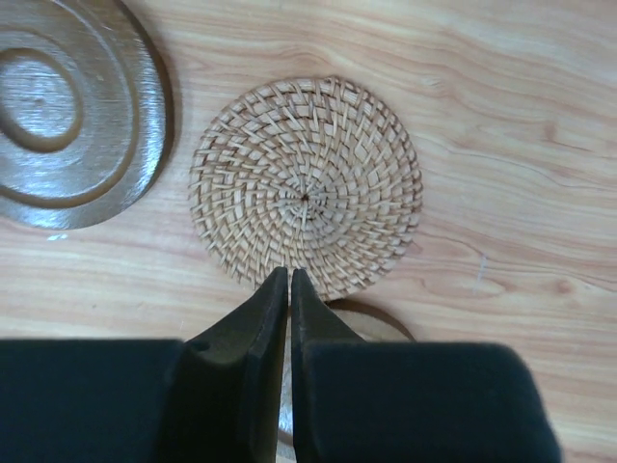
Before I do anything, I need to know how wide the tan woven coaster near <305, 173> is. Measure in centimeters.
10.5 cm

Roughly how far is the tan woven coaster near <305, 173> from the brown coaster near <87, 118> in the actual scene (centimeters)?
9.4 cm

